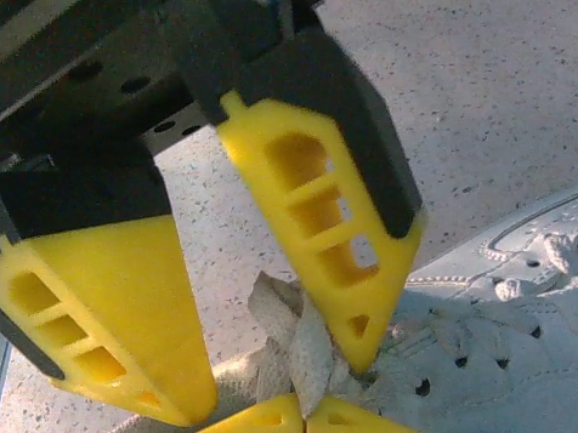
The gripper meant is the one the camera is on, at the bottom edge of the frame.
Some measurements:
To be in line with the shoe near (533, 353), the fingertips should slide 6.1 centimetres right.
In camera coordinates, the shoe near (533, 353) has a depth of 12.6 centimetres.
